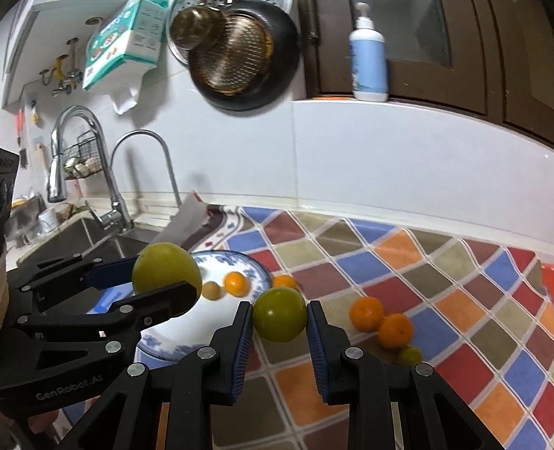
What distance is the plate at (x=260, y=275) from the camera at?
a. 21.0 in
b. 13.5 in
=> b
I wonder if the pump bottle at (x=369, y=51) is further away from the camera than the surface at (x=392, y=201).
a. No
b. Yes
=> a
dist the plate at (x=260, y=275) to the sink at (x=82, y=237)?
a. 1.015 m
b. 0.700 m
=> b
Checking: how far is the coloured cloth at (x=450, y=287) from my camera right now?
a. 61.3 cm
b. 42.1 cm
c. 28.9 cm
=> c
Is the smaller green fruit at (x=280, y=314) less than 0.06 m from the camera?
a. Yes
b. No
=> b
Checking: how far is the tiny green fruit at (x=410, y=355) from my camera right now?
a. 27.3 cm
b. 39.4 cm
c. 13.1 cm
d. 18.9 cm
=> d
